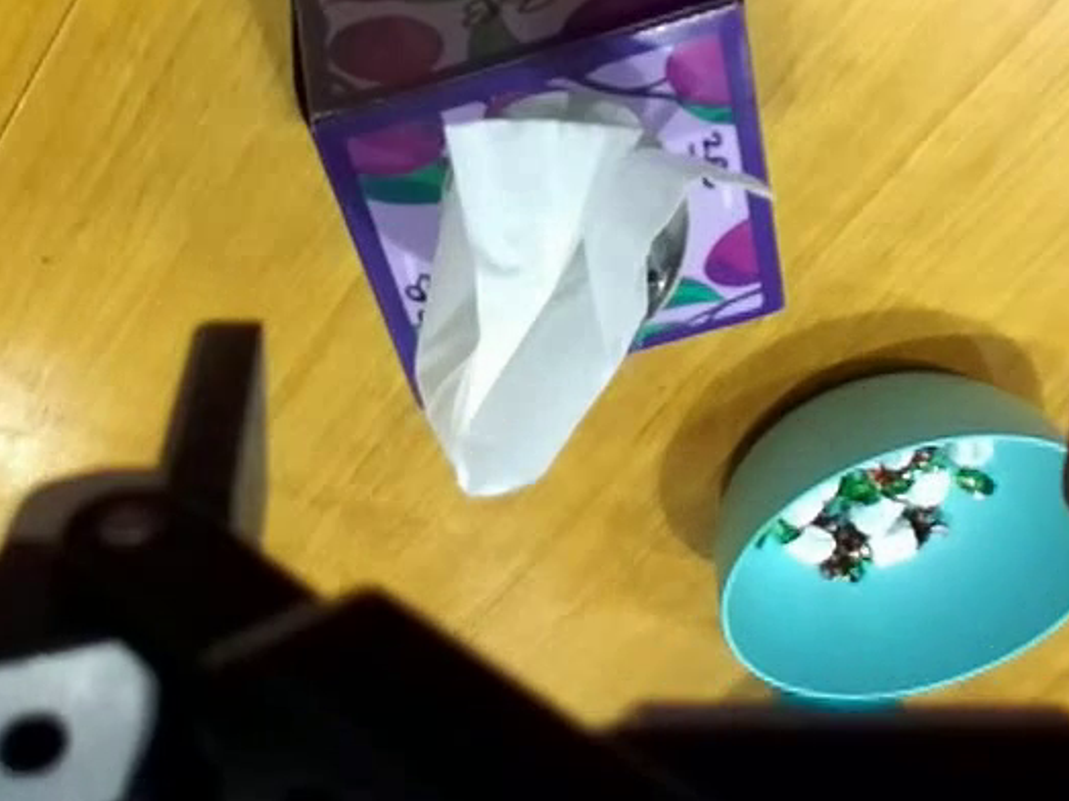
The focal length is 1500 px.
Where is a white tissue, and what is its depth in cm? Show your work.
Location: (567, 189)
Endpoints: (419, 396), (637, 120)
Apparent size = sqrt((637 - 419)^2 + (396 - 120)^2) = 352 px
Actual size ≈ 8.7 cm
Distance = focal length * actual size / apparent size = 1500 * 8.7 / 352 = 37.1 cm
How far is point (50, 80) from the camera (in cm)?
51.3
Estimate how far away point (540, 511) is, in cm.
68.3
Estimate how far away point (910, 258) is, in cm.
61.4
